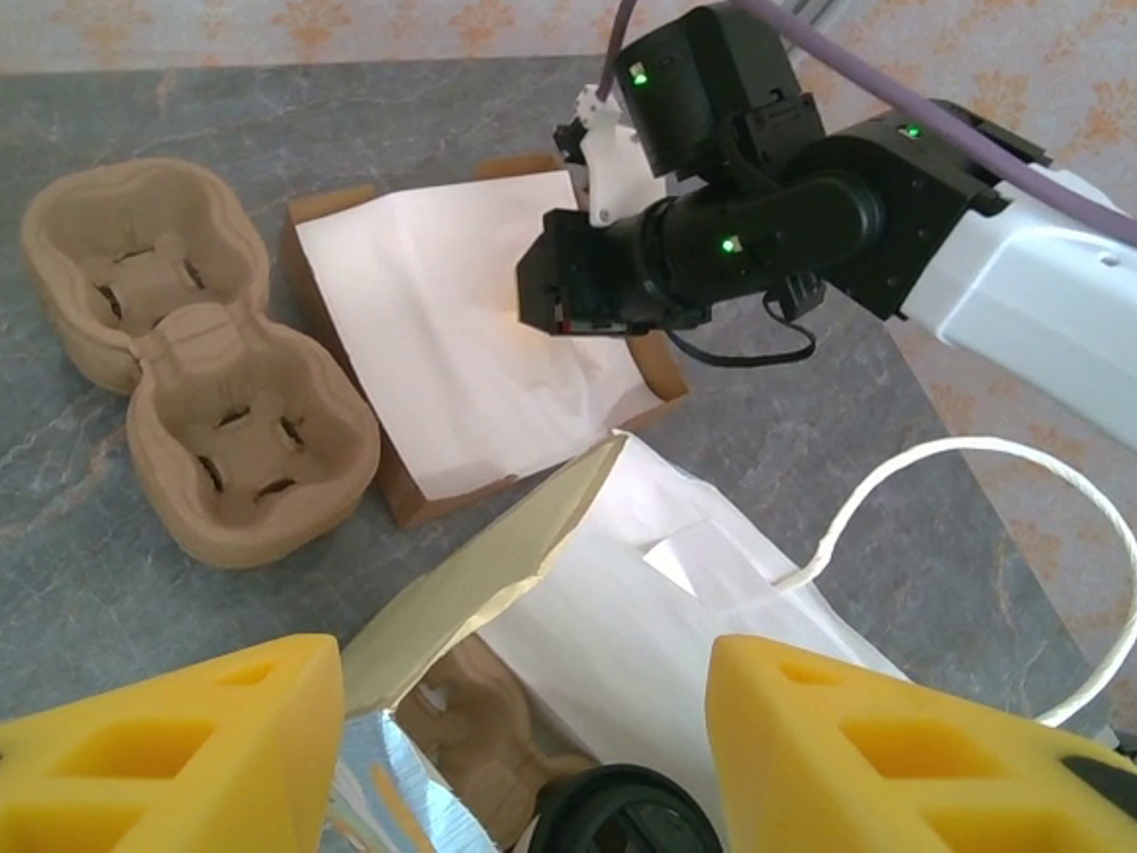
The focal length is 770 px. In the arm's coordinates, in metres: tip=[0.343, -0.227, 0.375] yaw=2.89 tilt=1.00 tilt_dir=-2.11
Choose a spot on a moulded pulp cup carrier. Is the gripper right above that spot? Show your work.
Moulded pulp cup carrier: at (193, 365)
Where the gripper would land: (357, 724)
Gap right in the image ≈ -0.060 m
Gap up in the image ≈ 0.168 m
Image right, in the arm's axes = (cos(yaw), sin(yaw)) = (cos(2.89), sin(2.89)) = (-0.969, 0.249)
Image up, in the arm's axes = (-sin(yaw), cos(yaw)) = (-0.249, -0.969)
Move = gap right × image right + gap up × image up = -0.060 × (-0.969, 0.249) + 0.168 × (-0.249, -0.969) = (0.016, -0.178) m
New position = tip + move = (0.343, -0.227) + (0.016, -0.178) = (0.359, -0.405) m
Length of the move = √(0.016² + (-0.178)²) = 0.179 m
Lined up (within 0.02 m)? 0.179 ≥ 0.02, so no
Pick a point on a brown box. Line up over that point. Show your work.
Brown box: at (332, 204)
Where the gripper would land: (357, 724)
Gap right in the image ≈ -0.001 m
Gap up in the image ≈ 0.318 m
Image right, in the arm's axes = (cos(yaw), sin(yaw)) = (cos(2.89), sin(2.89)) = (-0.969, 0.249)
Image up, in the arm's axes = (-sin(yaw), cos(yaw)) = (-0.249, -0.969)
Move = gap right × image right + gap up × image up = -0.001 × (-0.969, 0.249) + 0.318 × (-0.249, -0.969) = (-0.078, -0.308) m
New position = tip + move = (0.343, -0.227) + (-0.078, -0.308) = (0.265, -0.535) m
Length of the move = √((-0.078)² + (-0.308)²) = 0.318 m
Lined up already (within 0.02 m)? 0.318 ≥ 0.02, so no
